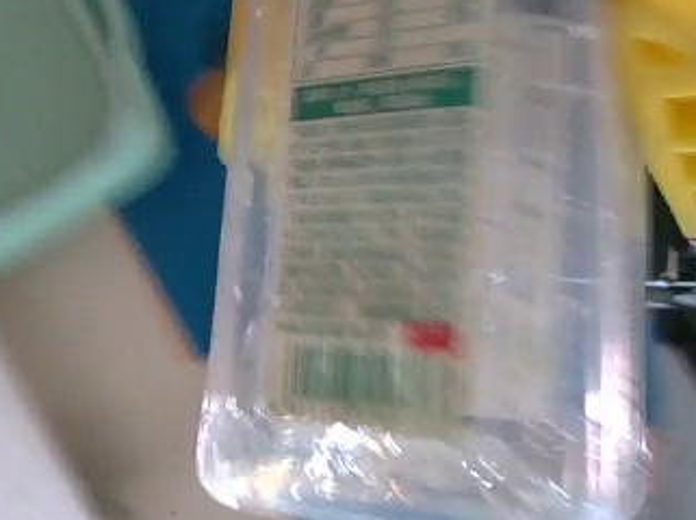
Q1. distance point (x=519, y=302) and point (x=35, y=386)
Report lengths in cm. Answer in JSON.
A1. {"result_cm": 69.2}

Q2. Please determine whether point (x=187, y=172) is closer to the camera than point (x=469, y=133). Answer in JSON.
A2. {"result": false}

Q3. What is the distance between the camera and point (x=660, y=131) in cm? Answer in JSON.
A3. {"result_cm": 12.4}

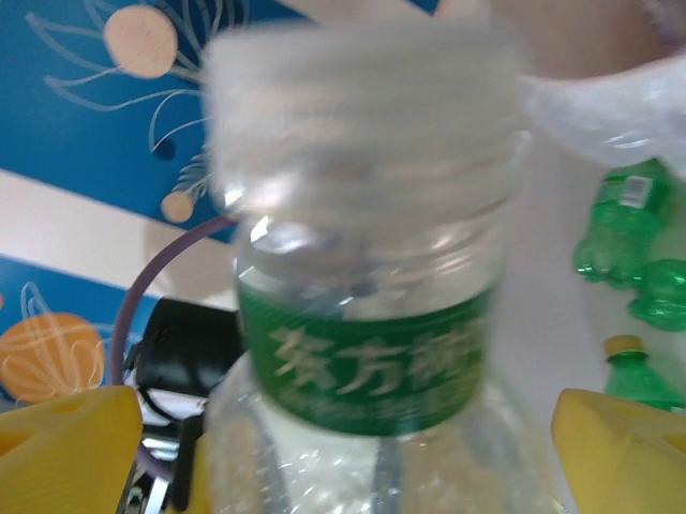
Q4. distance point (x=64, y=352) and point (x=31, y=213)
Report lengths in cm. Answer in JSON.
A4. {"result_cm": 22.8}

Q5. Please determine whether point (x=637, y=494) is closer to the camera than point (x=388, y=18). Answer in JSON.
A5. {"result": true}

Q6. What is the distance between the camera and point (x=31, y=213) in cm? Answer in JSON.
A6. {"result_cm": 63.3}

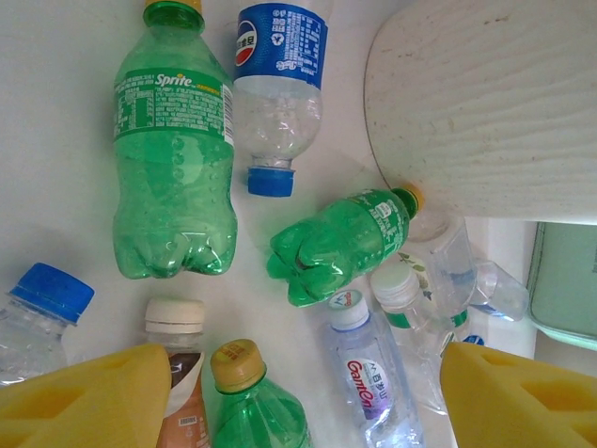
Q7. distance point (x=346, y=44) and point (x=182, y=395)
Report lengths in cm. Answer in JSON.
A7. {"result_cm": 30.1}

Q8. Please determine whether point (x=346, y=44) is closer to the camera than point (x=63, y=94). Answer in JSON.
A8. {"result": false}

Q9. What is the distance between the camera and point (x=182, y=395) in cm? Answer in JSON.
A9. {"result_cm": 19.5}

